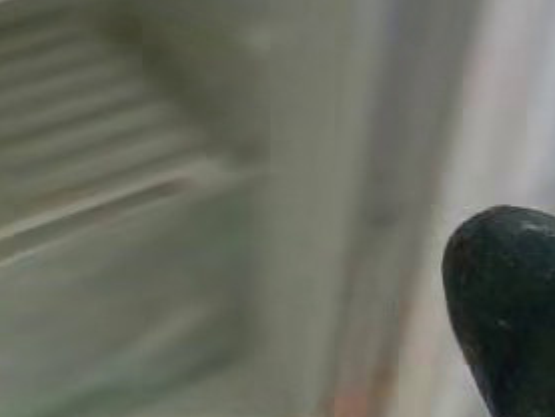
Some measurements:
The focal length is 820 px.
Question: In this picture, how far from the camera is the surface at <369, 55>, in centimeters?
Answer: 44.9 cm

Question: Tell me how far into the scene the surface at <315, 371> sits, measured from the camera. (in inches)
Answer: 25.9 in

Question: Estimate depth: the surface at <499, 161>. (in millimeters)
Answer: 364 mm

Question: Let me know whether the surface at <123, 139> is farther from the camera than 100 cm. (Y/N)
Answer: N

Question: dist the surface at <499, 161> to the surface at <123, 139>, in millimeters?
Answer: 303 mm

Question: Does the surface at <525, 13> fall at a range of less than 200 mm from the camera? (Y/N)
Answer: N

